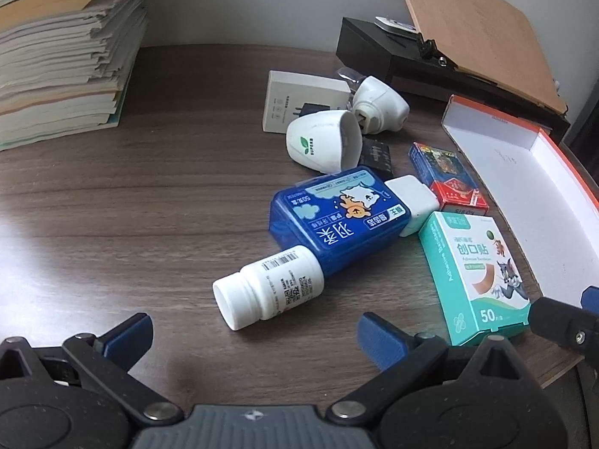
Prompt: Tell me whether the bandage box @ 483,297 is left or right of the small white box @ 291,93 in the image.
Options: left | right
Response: right

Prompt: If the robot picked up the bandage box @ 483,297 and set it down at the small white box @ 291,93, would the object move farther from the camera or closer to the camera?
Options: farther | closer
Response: farther

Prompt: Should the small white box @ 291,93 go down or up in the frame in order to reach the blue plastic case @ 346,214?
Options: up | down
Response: down

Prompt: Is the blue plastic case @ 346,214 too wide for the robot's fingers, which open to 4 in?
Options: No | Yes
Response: No

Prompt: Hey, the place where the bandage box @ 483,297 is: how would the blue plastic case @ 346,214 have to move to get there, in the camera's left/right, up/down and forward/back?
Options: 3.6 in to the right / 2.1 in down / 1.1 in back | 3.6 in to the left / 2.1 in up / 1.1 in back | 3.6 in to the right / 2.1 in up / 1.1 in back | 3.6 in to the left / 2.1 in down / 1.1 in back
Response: 3.6 in to the right / 2.1 in down / 1.1 in back

